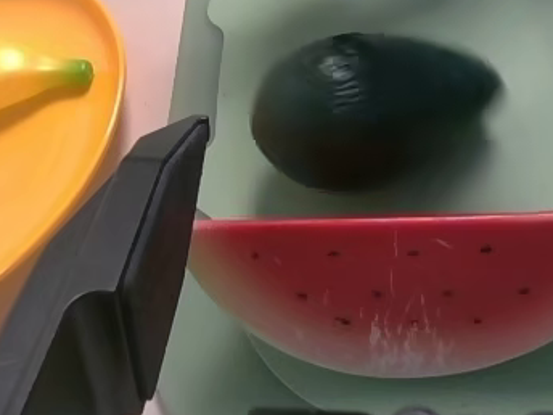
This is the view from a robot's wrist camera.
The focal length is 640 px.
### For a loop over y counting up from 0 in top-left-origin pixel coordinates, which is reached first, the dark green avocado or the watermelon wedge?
The dark green avocado.

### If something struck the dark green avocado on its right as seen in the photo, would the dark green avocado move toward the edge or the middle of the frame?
The middle.

